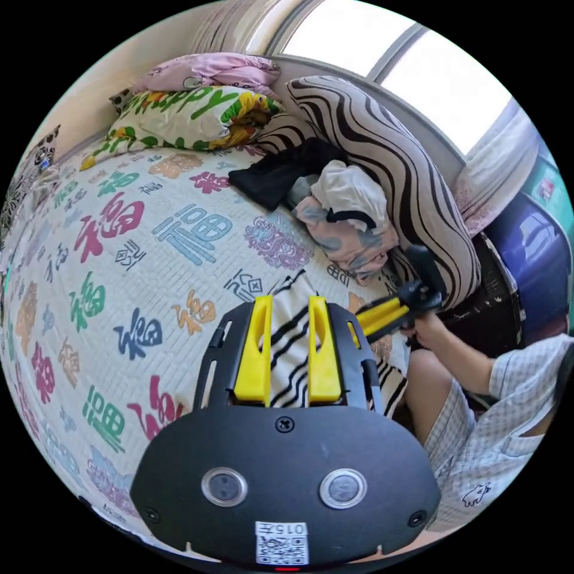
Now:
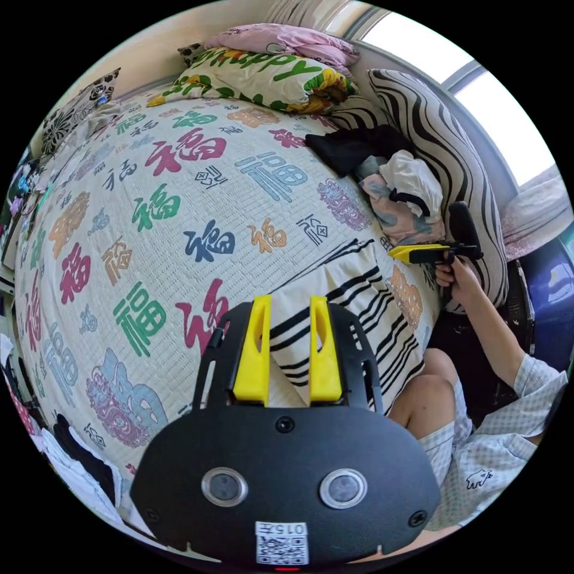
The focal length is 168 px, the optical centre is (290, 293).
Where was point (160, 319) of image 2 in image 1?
[120, 420]
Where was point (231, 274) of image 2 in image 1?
[166, 367]
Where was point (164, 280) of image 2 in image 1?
[110, 382]
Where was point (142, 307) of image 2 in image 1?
[102, 409]
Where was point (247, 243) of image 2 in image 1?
[175, 327]
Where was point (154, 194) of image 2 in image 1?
[83, 285]
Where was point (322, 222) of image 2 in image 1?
[254, 275]
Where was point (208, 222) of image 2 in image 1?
[133, 311]
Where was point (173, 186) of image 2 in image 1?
[97, 273]
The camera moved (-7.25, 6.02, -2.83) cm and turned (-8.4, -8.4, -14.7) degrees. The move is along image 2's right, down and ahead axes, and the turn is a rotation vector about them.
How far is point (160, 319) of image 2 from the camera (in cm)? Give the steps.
In image 1: (120, 420)
Lens distortion: too large to triangulate
Estimated depth ≈ 20.7 cm
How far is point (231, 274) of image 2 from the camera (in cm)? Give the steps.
In image 1: (166, 367)
Lens distortion: too large to triangulate
Estimated depth ≈ 25.0 cm
